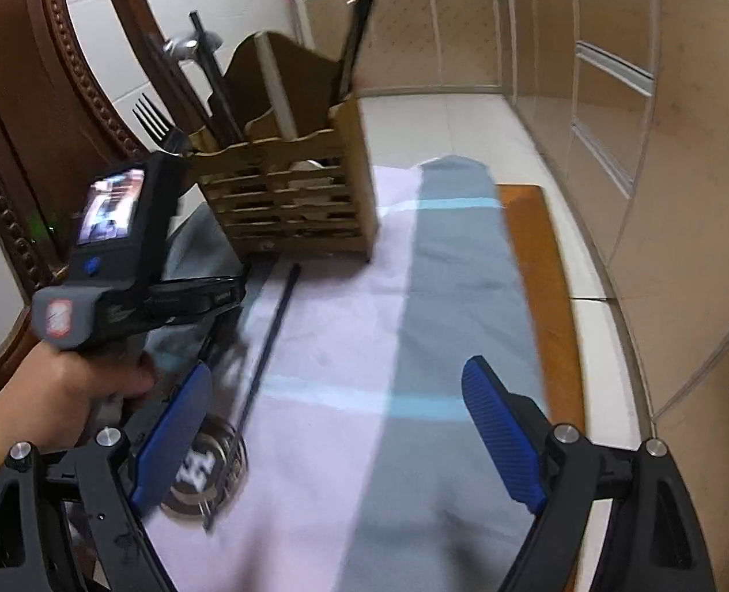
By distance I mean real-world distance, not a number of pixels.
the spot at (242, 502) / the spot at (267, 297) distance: 0.177 meters
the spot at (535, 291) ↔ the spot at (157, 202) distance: 0.271 meters
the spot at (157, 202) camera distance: 0.158 meters
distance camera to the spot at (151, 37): 0.277 meters
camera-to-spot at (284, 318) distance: 0.285 meters
